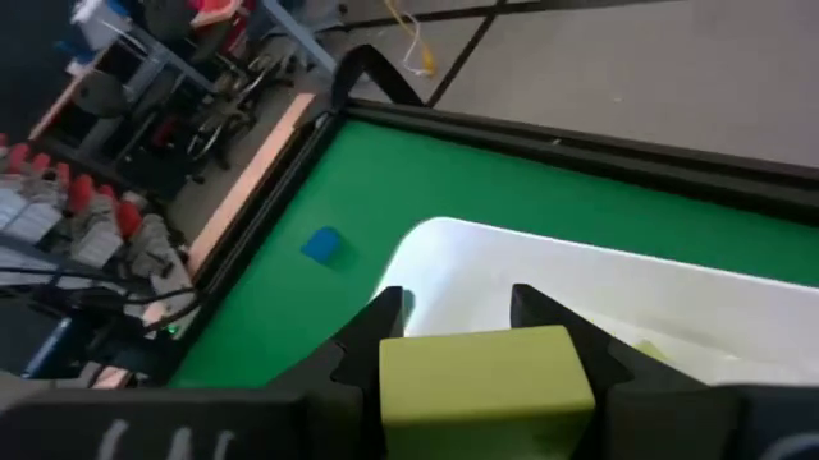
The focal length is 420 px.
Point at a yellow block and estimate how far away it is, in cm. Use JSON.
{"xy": [486, 376], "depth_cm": 6.4}
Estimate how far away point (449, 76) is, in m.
1.778
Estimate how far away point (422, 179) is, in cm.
36.0
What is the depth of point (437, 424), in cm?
6.1
